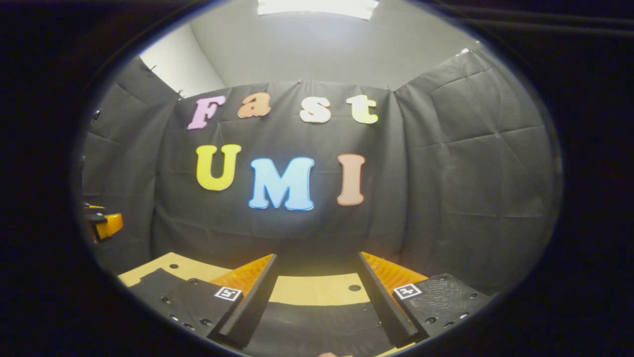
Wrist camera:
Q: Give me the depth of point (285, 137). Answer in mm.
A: Along the camera's viewing axis, point (285, 137) is 867 mm out.
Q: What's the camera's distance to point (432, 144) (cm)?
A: The distance from the camera to point (432, 144) is 75.5 cm.
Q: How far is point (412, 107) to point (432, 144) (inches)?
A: The Euclidean distance from point (412, 107) to point (432, 144) measures 14.2 in.
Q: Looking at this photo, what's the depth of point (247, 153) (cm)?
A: Looking through the camera, point (247, 153) is about 83.3 cm away.
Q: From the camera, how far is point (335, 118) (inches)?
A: Seen from the camera, point (335, 118) lies at a depth of 35.7 in.
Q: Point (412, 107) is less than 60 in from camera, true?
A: yep
